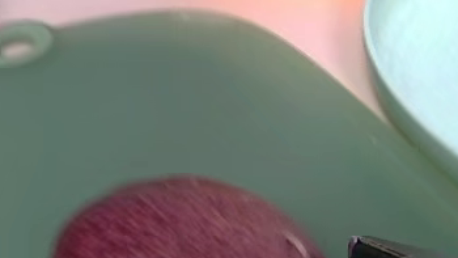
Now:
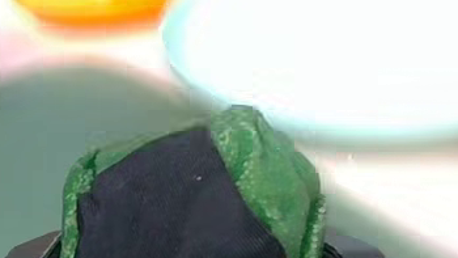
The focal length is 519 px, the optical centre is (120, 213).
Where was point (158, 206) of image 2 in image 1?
moved
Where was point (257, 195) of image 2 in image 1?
moved
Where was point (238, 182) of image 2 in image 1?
moved
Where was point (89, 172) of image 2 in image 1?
moved
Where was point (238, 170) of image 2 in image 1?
moved
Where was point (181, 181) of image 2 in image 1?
moved
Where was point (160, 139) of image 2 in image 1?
moved
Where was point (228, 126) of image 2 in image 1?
moved
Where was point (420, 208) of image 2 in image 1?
out of view
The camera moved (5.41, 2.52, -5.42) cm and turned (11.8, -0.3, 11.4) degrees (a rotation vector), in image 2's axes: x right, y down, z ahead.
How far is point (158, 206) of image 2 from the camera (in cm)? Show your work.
Match in image 1: it moved, so can't triangulate
Estimated depth: about 7.4 cm
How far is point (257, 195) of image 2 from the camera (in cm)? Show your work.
Match in image 1: it moved, so can't triangulate
Estimated depth: about 7.2 cm
